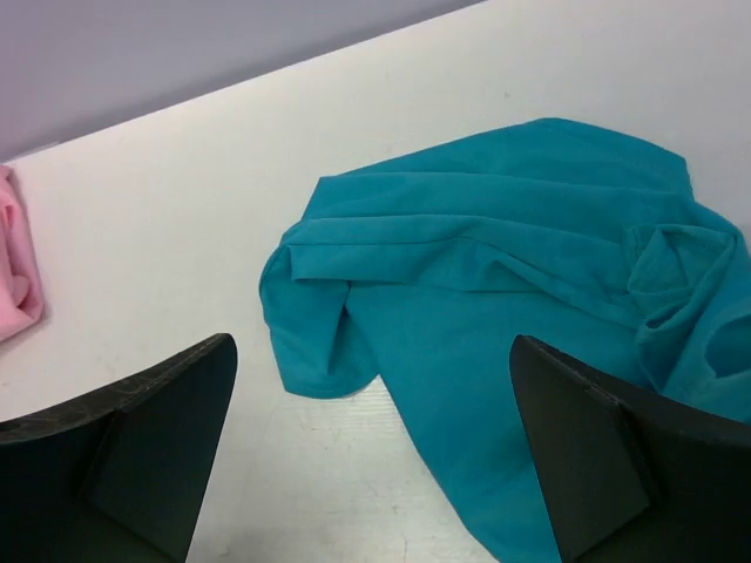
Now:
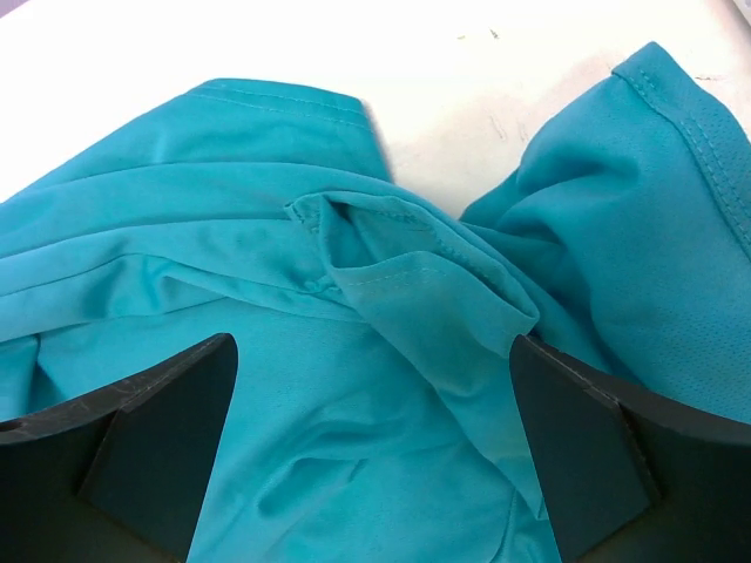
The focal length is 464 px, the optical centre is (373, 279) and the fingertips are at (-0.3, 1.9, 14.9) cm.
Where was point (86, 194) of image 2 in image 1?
[434, 184]
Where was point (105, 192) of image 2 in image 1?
[451, 186]
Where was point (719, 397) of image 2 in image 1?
out of view
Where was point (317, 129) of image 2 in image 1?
[646, 175]
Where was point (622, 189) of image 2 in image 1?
out of view
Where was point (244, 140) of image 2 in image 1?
[576, 170]
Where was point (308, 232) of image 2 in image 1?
[633, 253]
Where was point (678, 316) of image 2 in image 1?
out of view
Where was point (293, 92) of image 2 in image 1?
[630, 142]
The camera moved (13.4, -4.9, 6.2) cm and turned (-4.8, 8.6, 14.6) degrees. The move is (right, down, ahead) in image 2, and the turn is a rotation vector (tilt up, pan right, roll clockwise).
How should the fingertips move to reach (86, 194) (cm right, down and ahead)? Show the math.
Match in image 1: (434, 184)
Lens distortion: small
Corrected for the turn = (434, 184) rotated by (4.8, -8.6, -14.6) degrees = (334, 140)
Shift in x = 334 − 86 = 248 px
Pixels from centre = 334 − 373 = -39 px
Depth = (focal length × move right − pixels from centre × move ahead) ÷ shift = (464 × 13.4 − (-39) × 6.2) ÷ 248 = (6217.6 − (-241.8)) ÷ 248 = 6459.4 ÷ 248 = 26.0 cm
Right of the camera ≈ -16.3 cm
Down from the camera ≈ -4.9 cm
Offset = (right, down, depth) − fingertips = (-16.3, -4.9, 26.0) − (-0.3, 1.9, 14.9) = (-16.0, -6.8, 11.1) cm
Is that point where the fingertips would close? no
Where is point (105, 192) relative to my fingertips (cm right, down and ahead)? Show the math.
Match in image 1: (451, 186)
Lens distortion: small
Corrected for the turn = (451, 186) rotated by (4.8, -8.6, -14.6) degrees = (351, 138)
Shift in x = 351 − 105 = 246 px
Pixels from centre = 351 − 373 = -22 px
Depth = (focal length × move right − pixels from centre × move ahead) ÷ shift = (464 × 13.4 − (-22) × 6.2) ÷ 246 = (6217.6 − (-136.4)) ÷ 246 = 6354 ÷ 246 = 25.8 cm
Right of the camera ≈ -15.1 cm
Down from the camera ≈ -4.9 cm
Offset = (right, down, depth) − fingertips = (-15.1, -4.9, 25.8) − (-0.3, 1.9, 14.9) = (-14.8, -6.8, 10.9) cm
Is that point where the fingertips would close? no
